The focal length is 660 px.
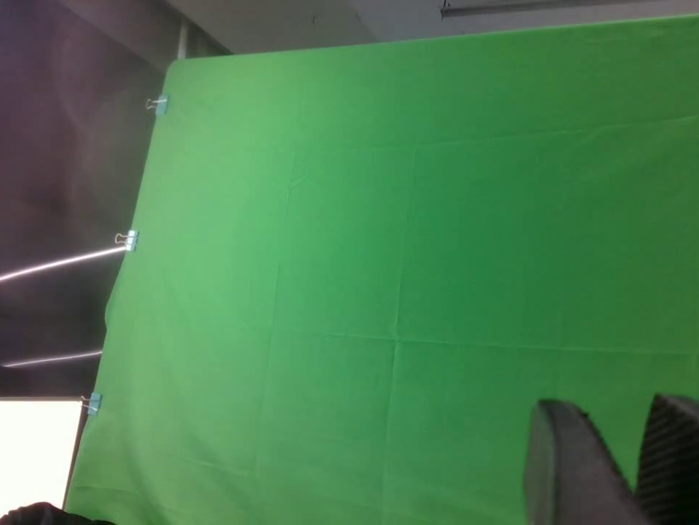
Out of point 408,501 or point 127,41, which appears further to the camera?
point 127,41

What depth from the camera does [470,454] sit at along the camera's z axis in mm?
715

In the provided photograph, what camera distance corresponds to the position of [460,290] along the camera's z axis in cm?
76.8

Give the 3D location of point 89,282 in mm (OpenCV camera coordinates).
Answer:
(-432, 34, 1121)

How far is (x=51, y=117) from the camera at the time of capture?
1.05 metres

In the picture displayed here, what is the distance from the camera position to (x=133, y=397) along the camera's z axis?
3.075ft

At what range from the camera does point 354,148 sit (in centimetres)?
88.6

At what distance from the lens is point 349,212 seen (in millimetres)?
863

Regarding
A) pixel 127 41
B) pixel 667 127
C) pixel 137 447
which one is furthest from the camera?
pixel 127 41

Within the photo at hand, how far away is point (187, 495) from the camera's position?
86.0 cm

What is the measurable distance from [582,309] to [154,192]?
25.84 inches

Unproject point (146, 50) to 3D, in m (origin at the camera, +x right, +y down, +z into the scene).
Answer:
(-0.362, -0.379, 1.210)

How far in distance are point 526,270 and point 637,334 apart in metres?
0.14

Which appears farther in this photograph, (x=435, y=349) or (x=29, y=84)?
(x=29, y=84)

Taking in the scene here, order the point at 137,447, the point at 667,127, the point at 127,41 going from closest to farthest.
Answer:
the point at 667,127 → the point at 137,447 → the point at 127,41

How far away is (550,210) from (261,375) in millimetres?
415

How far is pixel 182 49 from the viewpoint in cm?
127.4

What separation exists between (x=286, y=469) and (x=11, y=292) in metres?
0.51

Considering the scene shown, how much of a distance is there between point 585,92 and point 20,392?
91.2 cm

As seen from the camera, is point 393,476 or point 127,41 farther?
point 127,41

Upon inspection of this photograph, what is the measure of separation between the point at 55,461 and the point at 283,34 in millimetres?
990

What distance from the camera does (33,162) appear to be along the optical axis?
1.03m

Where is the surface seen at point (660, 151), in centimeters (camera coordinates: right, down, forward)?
(33.7, -12.1, 71.0)
